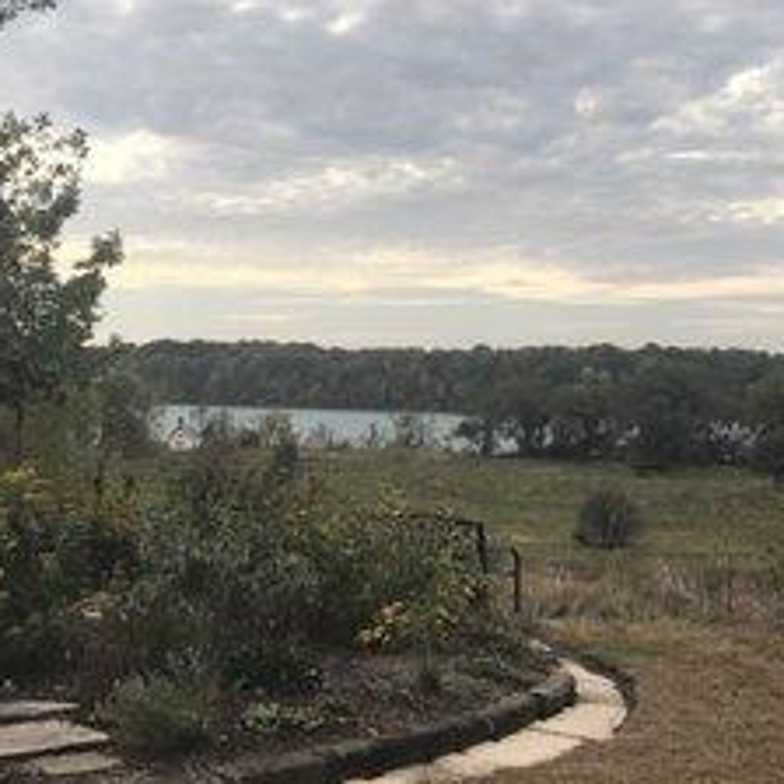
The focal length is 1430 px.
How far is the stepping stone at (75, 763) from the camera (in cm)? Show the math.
Edges: (31, 768), (121, 760)
Actual span ~ 36.6 cm
Span in the image = sqrt((121 - 31)**2 + (768 - 760)**2) = 90 px
Distance = focal length * actual span / span in the image = 1430 * 36.6 / 90 = 581.5 cm
